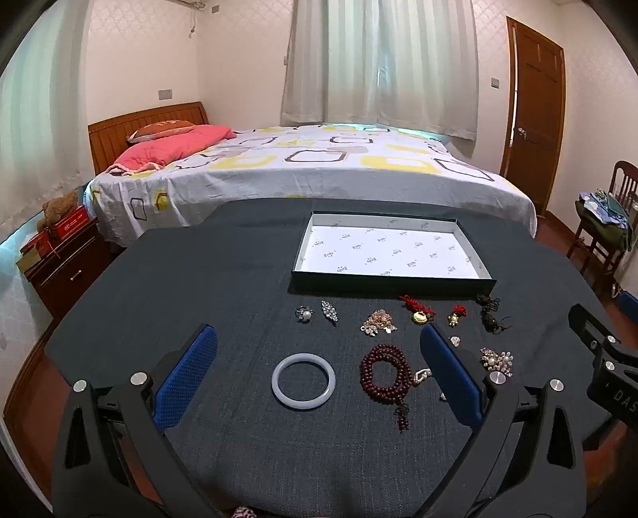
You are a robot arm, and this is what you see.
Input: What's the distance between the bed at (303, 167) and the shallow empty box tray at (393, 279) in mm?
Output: 511 mm
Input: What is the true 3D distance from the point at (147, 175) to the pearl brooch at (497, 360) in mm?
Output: 1244 mm
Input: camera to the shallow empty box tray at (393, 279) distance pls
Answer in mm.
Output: 335 mm
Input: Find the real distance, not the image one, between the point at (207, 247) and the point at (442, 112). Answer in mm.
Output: 2021 mm
